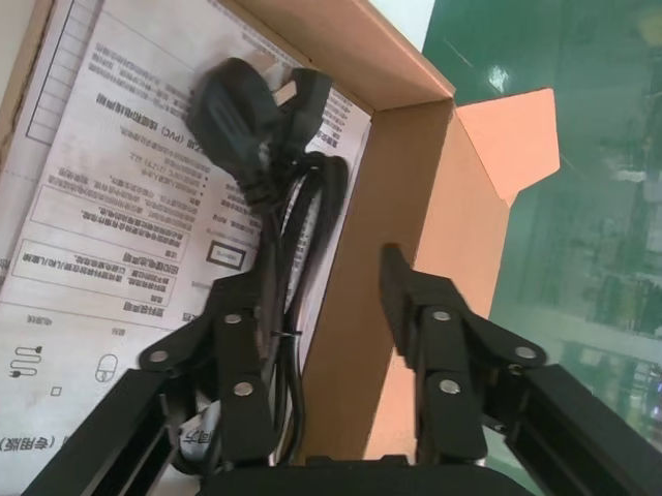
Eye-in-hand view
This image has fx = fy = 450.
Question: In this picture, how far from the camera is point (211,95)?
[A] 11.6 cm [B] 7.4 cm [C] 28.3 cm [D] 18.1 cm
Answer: D

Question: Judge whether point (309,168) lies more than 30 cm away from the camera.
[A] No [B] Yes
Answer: A

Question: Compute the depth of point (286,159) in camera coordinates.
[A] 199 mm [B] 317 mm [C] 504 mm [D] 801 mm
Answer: A

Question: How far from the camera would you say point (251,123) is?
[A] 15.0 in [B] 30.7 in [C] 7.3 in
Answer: C

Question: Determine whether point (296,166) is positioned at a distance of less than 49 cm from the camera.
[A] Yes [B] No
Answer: A

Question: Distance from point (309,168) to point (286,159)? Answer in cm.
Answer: 1.1 cm

